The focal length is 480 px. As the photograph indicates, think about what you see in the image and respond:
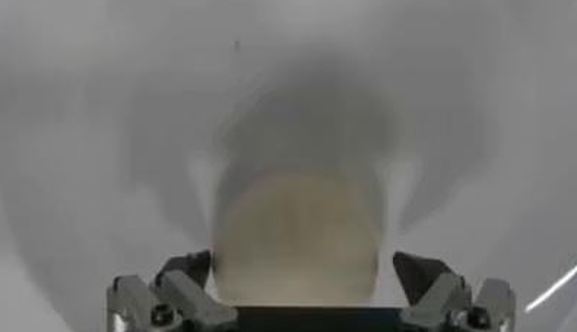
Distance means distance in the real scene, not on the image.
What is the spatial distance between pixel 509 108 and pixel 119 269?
21.9cm

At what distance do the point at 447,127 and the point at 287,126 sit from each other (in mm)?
86

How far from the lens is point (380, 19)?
0.815 ft

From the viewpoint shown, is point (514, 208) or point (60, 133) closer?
point (60, 133)

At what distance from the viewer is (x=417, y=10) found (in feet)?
0.82

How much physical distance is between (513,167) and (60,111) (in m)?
0.23

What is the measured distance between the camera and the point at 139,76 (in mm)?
235

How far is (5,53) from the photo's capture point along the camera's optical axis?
0.709ft

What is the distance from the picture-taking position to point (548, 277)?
0.26 m

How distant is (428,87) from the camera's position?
0.25m

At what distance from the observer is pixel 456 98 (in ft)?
0.83

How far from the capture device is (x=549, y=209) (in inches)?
10.32

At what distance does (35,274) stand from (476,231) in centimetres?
22.7

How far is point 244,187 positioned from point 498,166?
0.447 feet

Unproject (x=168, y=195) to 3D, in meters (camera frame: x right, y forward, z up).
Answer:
(-0.060, 0.239, -0.014)

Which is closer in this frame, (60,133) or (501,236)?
(60,133)

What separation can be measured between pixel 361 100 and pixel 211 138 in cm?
8.0

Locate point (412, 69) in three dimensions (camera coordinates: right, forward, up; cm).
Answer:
(6.5, 25.1, 5.1)

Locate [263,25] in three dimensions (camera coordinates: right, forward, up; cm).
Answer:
(-1.3, 24.2, 7.2)

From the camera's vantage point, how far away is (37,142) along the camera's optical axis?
227 millimetres
